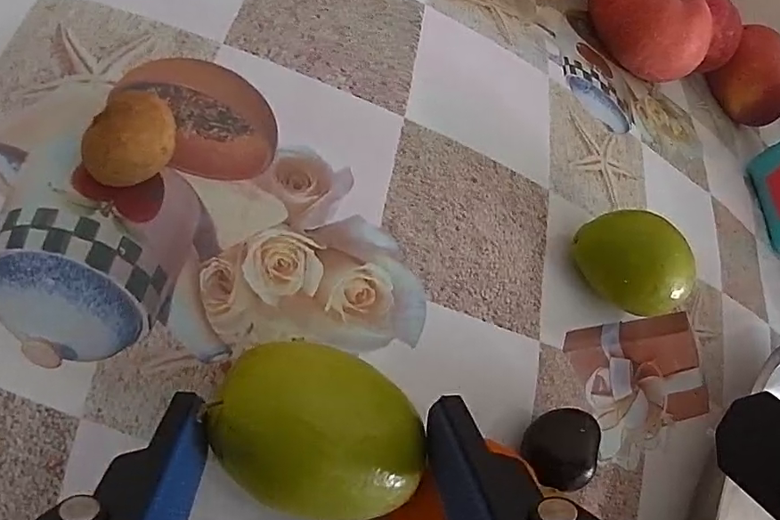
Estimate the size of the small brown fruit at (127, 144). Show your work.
True span ≈ 2.6 cm
Opposite edges: (98, 181), (163, 100)
Span in the image = √((163 − 98)² + (181 − 100)²) = 104 px
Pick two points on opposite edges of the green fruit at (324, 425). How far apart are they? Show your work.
True span ≈ 3.7 cm
Opposite edges: (275, 508), (364, 361)
Span in the image = √((364 − 275)² + (508 − 361)²) = 172 px
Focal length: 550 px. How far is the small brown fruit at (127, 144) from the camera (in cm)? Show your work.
Depth = focal length × true span ÷ span in the image = 550 × 2.6 ÷ 104 = 13.8 cm
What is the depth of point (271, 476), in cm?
10.4
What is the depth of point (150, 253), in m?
0.140
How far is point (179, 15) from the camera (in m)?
0.165
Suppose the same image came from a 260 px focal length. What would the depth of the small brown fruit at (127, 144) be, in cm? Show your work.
Depth = focal length × true span ÷ span in the image = 260 × 2.6 ÷ 104 = 6.5 cm
